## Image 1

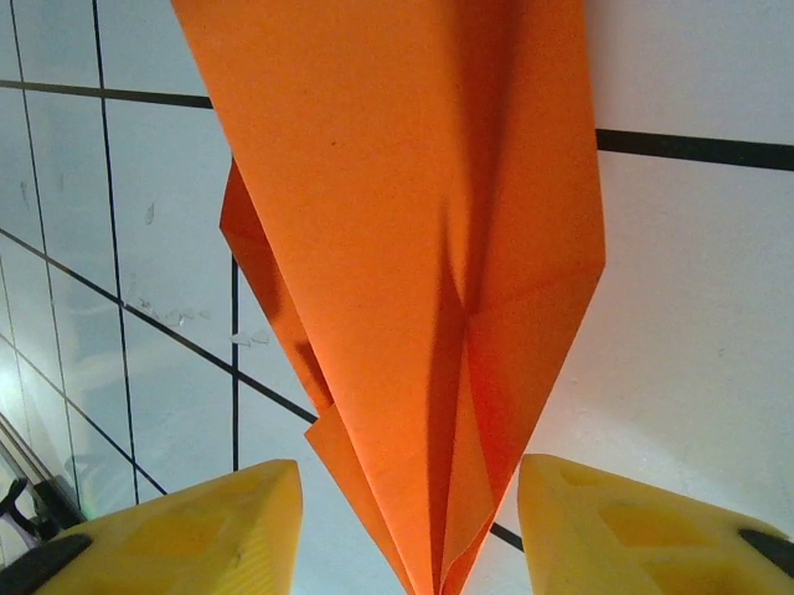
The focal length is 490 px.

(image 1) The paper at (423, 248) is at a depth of 102 millimetres.
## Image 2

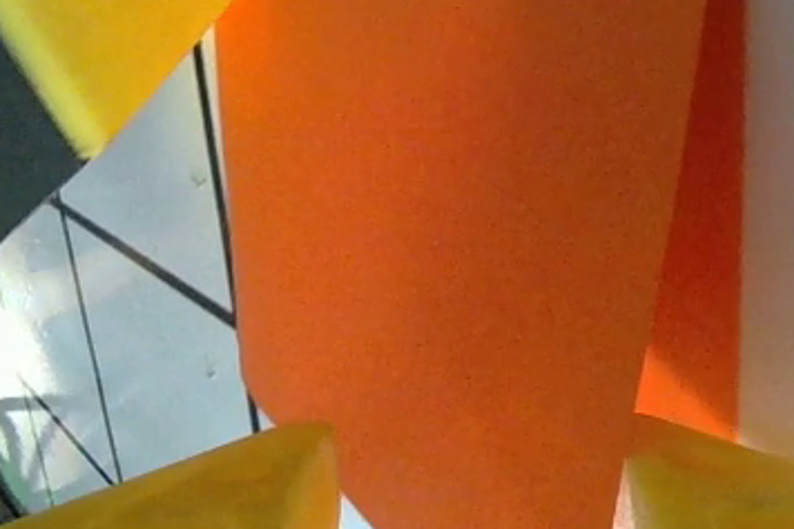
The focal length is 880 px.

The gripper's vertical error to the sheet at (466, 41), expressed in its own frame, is 37 millimetres up.
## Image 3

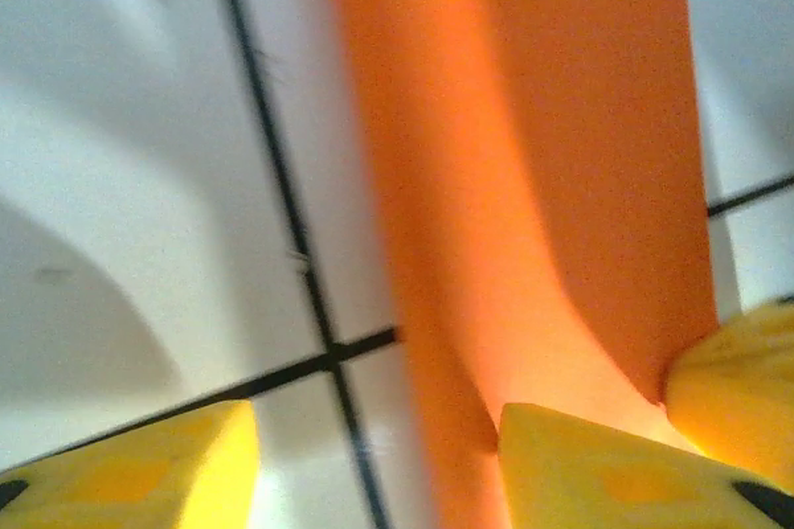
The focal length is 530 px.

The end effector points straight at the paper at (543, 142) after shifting 37 millimetres right and 40 millimetres up.
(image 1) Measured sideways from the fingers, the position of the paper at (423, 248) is 3 millimetres right.
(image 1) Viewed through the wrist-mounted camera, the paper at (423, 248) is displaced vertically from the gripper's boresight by 37 millimetres up.
